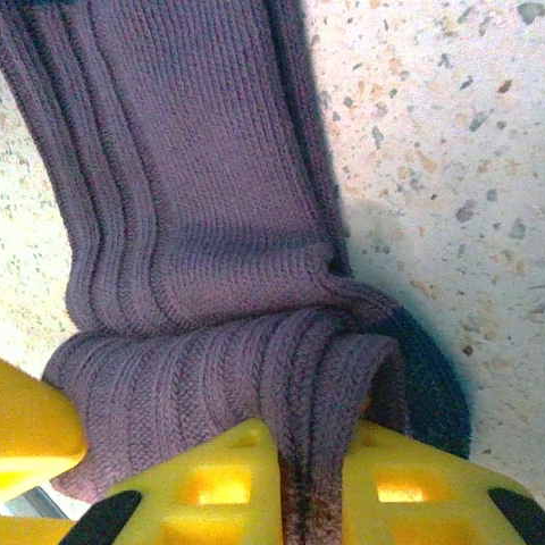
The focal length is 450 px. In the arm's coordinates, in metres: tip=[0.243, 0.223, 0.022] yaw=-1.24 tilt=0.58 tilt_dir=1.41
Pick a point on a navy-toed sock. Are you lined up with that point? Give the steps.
Navy-toed sock: pixel (204, 228)
Going straight down, the gripper lands at: (350, 406)
Error right in the picture ≈ -0.037 m
Error up in the picture ≈ 0.042 m
Picture right, in the arm's axes = (cos(yaw), sin(yaw)) = (cos(-1.24), sin(-1.24)) = (0.325, -0.946)
Picture up, in the arm's axes = (-sin(yaw), cos(yaw)) = (0.946, 0.325)
Move = error right * picture right + error up * picture up = -0.037 * (0.325, -0.946) + 0.042 * (0.946, 0.325) = (0.028, 0.049) m
Target = tip + move = (0.243, 0.223) + (0.028, 0.049) = (0.271, 0.272) m
Distance to move = sqrt(0.028^2 + 0.049^2) = 0.056 m
Lined up (within 0.02 m)? 0.056 >= 0.02, so no
